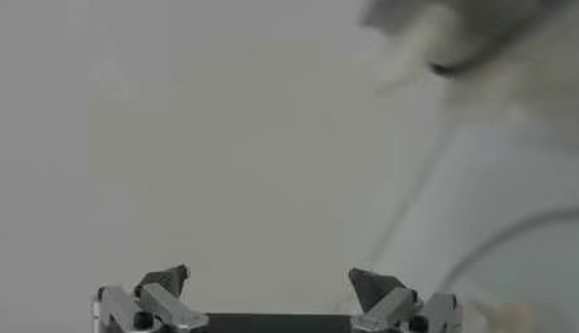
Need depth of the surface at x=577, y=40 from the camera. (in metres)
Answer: 0.243 metres.
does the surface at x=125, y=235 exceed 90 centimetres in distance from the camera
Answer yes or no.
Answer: No.
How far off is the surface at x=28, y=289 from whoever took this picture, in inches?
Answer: 24.1 inches.
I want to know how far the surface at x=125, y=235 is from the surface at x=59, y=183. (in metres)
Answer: 0.126 metres.
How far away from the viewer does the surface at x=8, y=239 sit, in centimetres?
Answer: 60.2 centimetres.
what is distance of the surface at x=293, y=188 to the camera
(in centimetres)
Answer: 62.2 centimetres.
